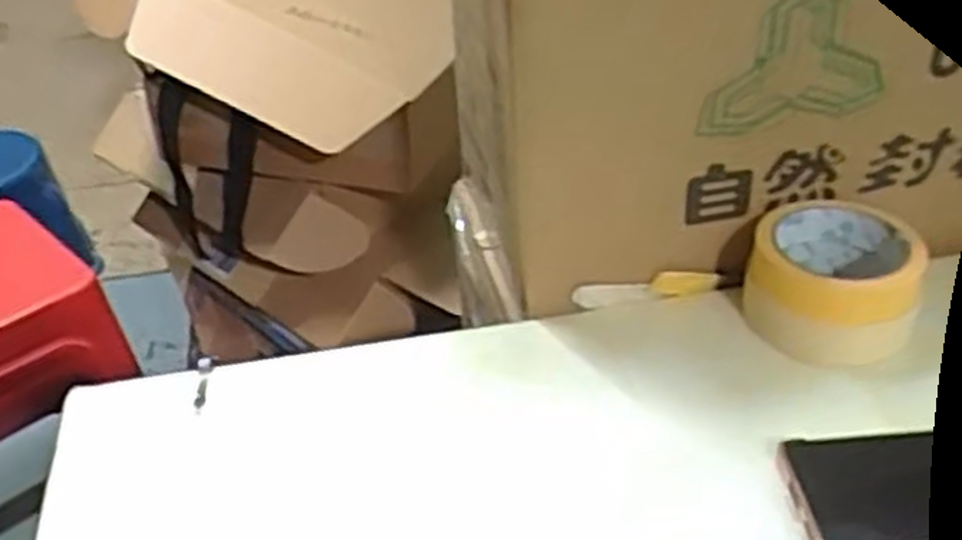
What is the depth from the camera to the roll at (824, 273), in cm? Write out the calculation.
Opposite edges: (743, 279), (924, 278)
Physical span across the view ≈ 10.9 cm
Span in pixels = √((924 − 743)² + (279 − 278)²) = 181 px
Focal length ≈ 1010 px
Distance = focal length × physical span ÷ span in pixels = 1010 × 10.9 ÷ 181 = 60.8 cm
